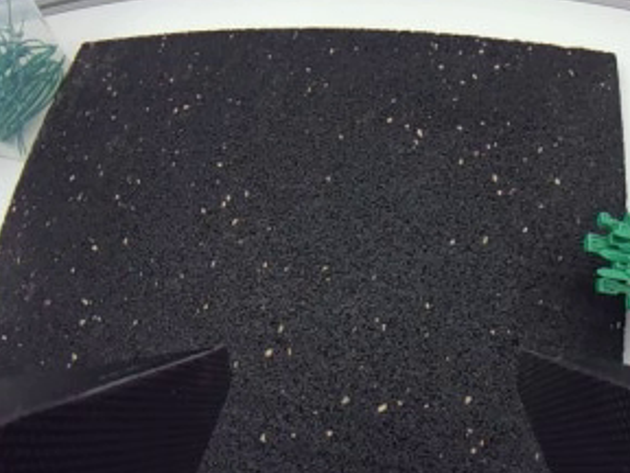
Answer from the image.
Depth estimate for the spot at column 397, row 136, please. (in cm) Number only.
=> 39.3
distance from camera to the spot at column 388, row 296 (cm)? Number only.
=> 35.0
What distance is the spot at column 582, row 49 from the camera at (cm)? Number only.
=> 37.9
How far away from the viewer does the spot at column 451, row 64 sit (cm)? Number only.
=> 40.5
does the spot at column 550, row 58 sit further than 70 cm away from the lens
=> No.
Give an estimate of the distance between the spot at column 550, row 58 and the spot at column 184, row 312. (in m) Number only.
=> 0.379
